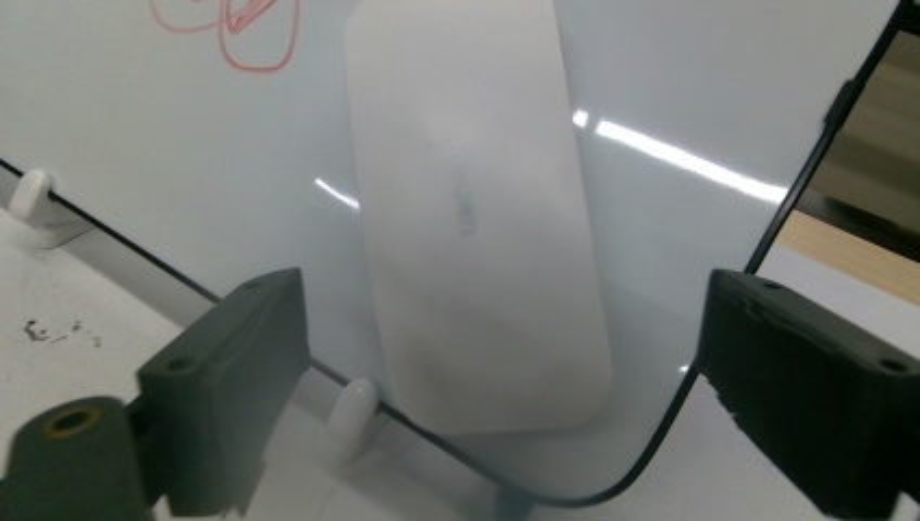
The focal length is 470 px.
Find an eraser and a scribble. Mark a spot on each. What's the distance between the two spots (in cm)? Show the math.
Eraser: pixel (478, 218), depth ≈ 14.2 cm
Scribble: pixel (235, 27), depth ≈ 17.5 cm
Difference in the image plane ≈ 11.6 cm
Depth difference = 17.5 - 14.2 = 3.3 cm
Distance = √(difference in the image plane² + depth difference²) = √(11.6² + 3.3²) = 12.1 cm
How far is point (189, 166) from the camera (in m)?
0.177
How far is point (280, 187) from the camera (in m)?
0.167
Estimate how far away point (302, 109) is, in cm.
16.6
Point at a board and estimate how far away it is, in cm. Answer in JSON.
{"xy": [693, 85], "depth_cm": 13.5}
